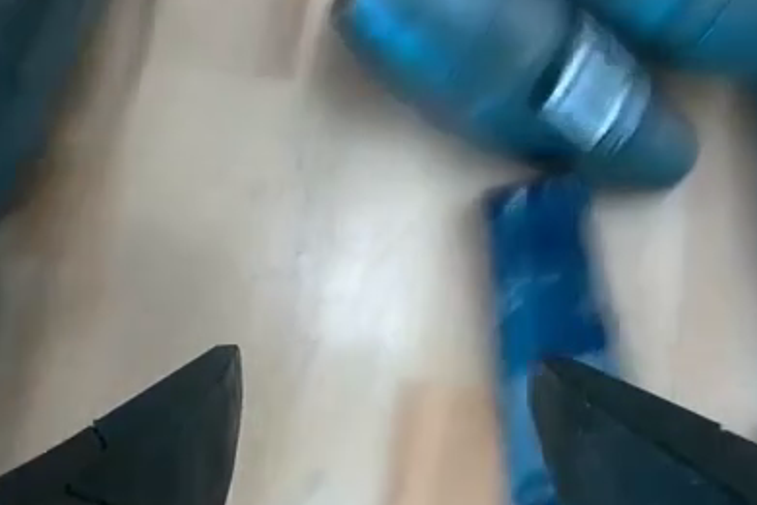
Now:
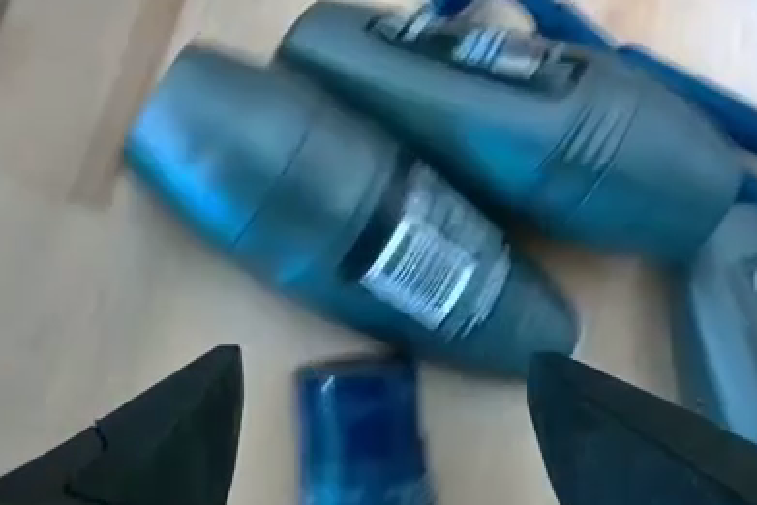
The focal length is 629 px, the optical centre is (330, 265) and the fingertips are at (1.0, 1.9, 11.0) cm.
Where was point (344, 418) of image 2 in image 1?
[527, 232]
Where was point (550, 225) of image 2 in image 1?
[674, 59]
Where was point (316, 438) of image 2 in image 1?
[504, 252]
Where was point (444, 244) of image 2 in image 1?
[605, 75]
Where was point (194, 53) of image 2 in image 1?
out of view
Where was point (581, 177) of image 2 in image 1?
[707, 11]
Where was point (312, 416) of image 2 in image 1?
[498, 234]
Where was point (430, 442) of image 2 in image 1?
[590, 254]
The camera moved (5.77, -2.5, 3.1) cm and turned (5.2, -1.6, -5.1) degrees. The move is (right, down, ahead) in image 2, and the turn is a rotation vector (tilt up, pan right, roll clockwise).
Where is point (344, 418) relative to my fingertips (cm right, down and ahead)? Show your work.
In image 1: (527, 232)
Lens distortion: small
With the camera's turn undone = (527, 232) rotated by (-5.2, 1.6, 5.1) degrees = (546, 308)
Disparity in x = 546 - 344 = 202 px
Pixels from centre = 546 - 330 = 216 px
Depth = (focal length * move right - pixels from centre * move ahead) / disparity = (629 * 5.77 - 216 * 3.1) / 202 = (3629.33 - 669.6) / 202 = 2959.73 / 202 = 14.7 cm
Right of the camera = (x - centre x) * depth / focal length = (344 - 330) * 14.7 / 629 = 0.3 cm
Down from the camera = (y - centre y) * depth / focal length = (418 - 265) * 14.7 / 629 = 3.6 cm
Offset = (right, down, depth) - fingertips = (0.3, 3.6, 14.7) - (1.0, 1.9, 11.0) = (-0.7, 1.7, 3.7) cm
If I closed now, would that point be between the fingertips? no
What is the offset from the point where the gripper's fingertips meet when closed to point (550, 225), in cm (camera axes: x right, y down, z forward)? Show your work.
In image 1: (674, 59)
Lens distortion: small
With the camera's turn undone = (674, 59) rotated by (-5.2, 1.6, 5.1) degrees = (703, 149)
Disparity in x = 703 - 550 = 153 px
Pixels from centre = 703 - 330 = 373 px
Depth = (focal length * move right - pixels from centre * move ahead) / disparity = (629 * 5.77 - 373 * 3.1) / 153 = (3629.33 - 1156.3) / 153 = 2473.03 / 153 = 16.2 cm
Right of the camera = (x - centre x) * depth / focal length = (550 - 330) * 16.2 / 629 = 5.7 cm
Down from the camera = (y - centre y) * depth / focal length = (225 - 265) * 16.2 / 629 = -1.0 cm
Offset = (right, down, depth) - fingertips = (5.7, -1.0, 16.2) - (1.0, 1.9, 11.0) = (4.7, -2.9, 5.2) cm
If I closed now, would that point be between the fingertips? no
